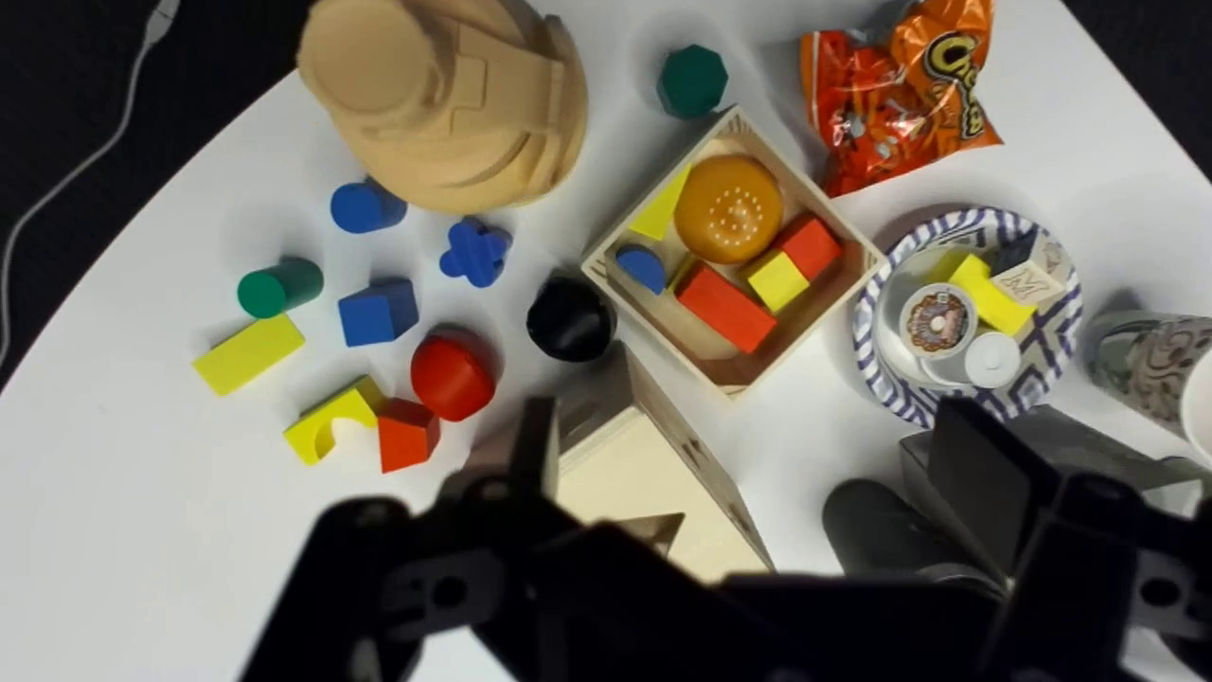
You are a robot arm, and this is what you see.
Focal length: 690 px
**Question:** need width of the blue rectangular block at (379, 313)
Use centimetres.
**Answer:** Close to 3.7 cm.

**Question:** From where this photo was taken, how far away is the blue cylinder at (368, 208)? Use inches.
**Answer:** I'd estimate 15.9 in.

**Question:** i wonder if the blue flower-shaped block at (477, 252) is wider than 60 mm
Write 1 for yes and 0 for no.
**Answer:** 0

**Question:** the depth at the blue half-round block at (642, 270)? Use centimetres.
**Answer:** The blue half-round block at (642, 270) sits about 44.2 cm away.

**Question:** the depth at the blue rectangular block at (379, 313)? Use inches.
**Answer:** I'd estimate 16.5 in.

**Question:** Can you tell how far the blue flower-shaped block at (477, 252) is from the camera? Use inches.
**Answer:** I'd estimate 17.0 in.

